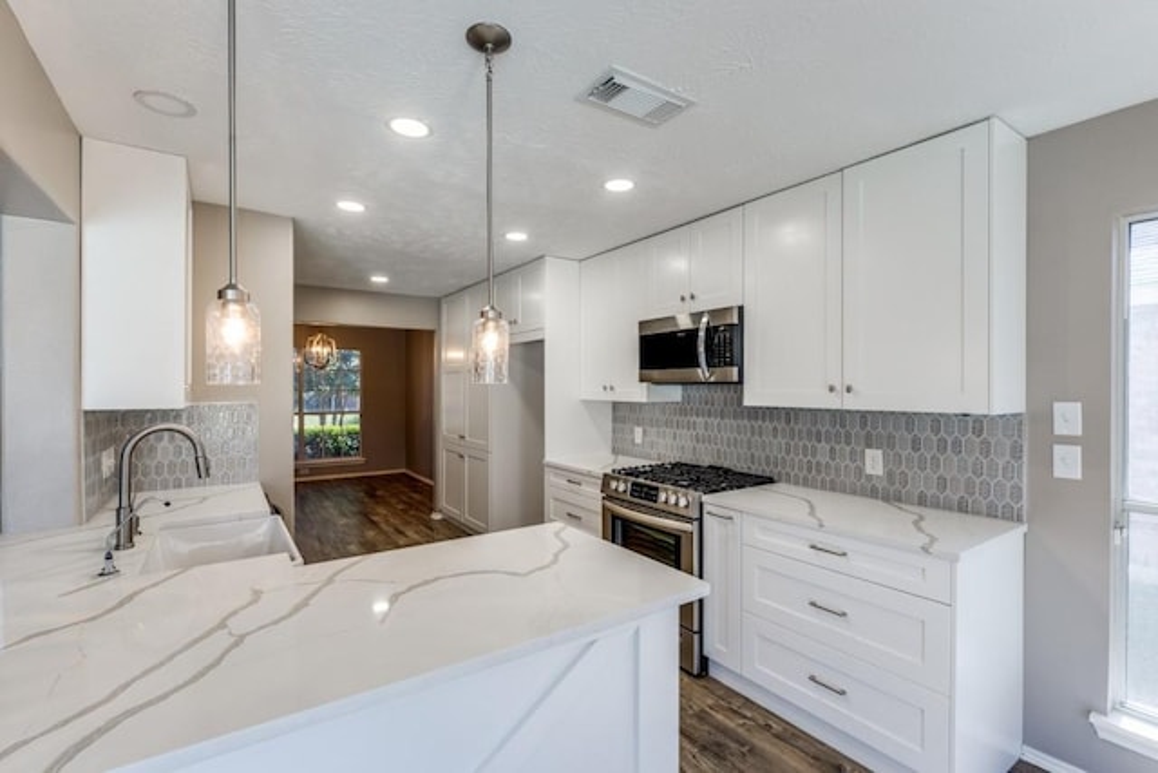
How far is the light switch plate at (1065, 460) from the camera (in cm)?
201.0
